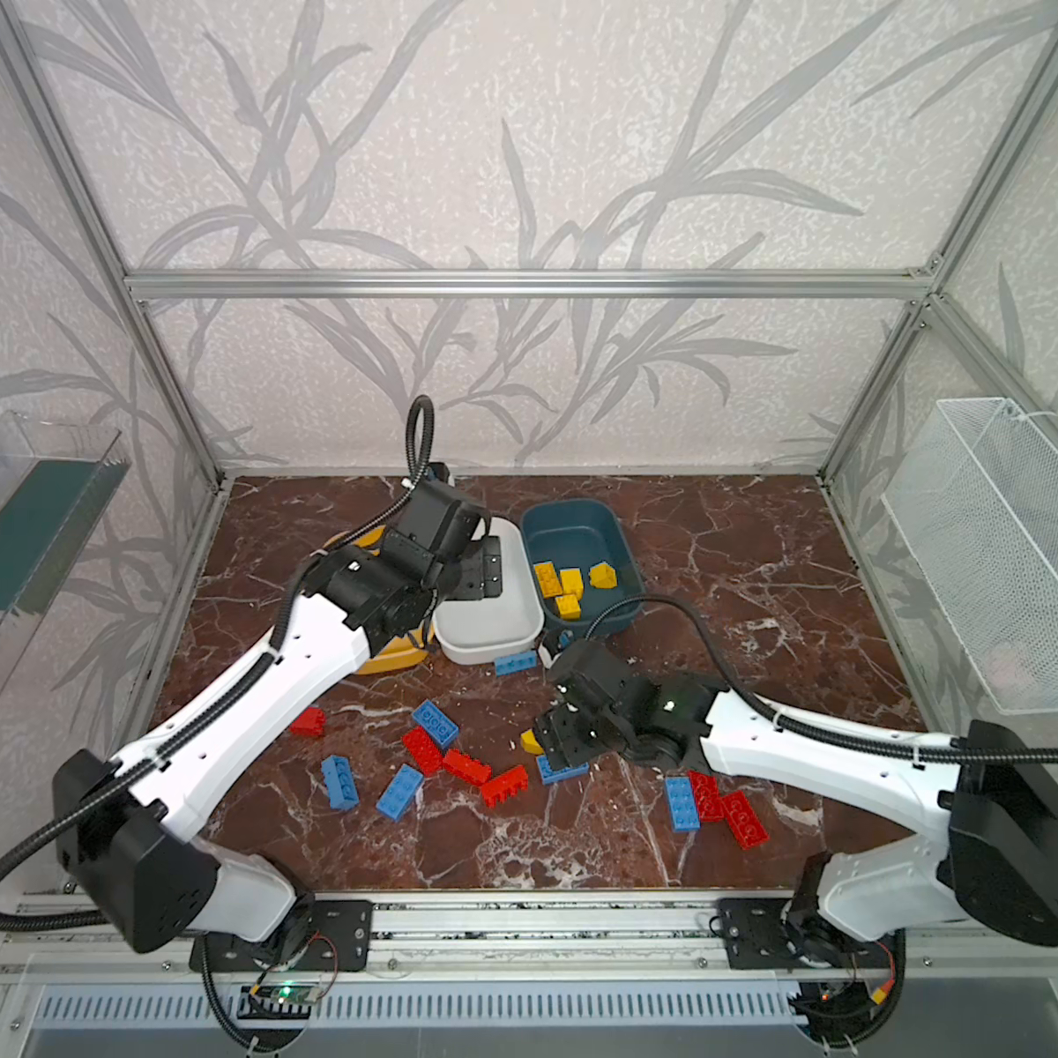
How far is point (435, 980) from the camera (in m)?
0.729
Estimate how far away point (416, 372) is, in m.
1.109
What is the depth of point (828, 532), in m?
1.149
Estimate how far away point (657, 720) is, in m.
0.577
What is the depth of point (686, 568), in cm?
109.5
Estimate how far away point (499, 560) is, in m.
0.696
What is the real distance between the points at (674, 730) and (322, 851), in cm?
50.5
